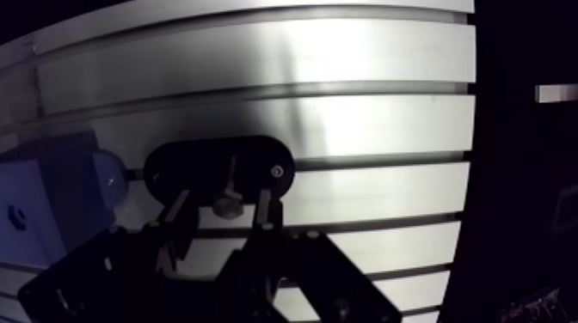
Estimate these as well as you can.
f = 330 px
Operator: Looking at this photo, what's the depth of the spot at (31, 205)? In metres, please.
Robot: 0.156
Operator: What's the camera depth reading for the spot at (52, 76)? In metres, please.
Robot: 0.197
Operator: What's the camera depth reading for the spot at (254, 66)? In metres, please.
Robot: 0.198
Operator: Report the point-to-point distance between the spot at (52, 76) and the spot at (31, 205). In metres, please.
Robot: 0.104
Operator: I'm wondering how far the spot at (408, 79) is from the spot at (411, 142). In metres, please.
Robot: 0.043
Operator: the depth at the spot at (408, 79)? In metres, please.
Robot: 0.199
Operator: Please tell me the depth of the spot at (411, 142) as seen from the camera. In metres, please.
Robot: 0.213
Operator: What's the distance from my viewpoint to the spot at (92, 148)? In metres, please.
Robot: 0.208
